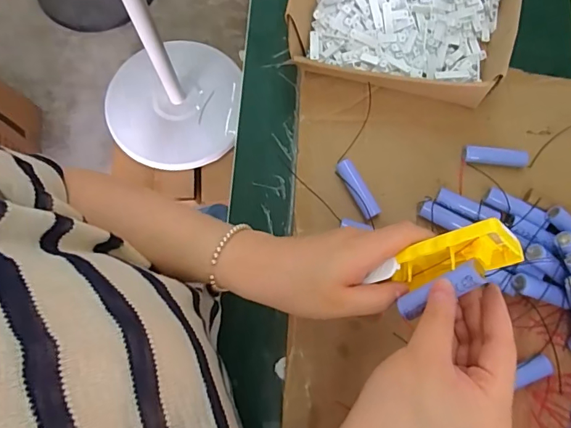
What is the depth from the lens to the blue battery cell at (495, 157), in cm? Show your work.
Edges: (462, 154), (529, 160)
Physical size across the view ≈ 7.2 cm
Size in pixels = √((529 - 462)² + (160 - 154)²) = 67 px
Focal length ≈ 450 px
Distance = focal length × physical size / size in pixels = 450 × 7.2 / 67 = 48.4 cm
